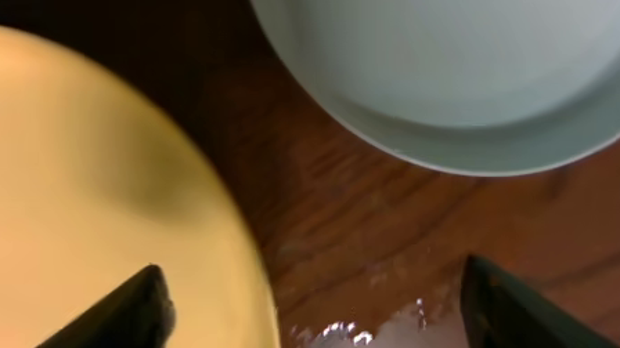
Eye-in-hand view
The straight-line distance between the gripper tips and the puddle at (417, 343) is 0.115 meters.
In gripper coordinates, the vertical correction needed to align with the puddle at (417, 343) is 0.085 meters down.
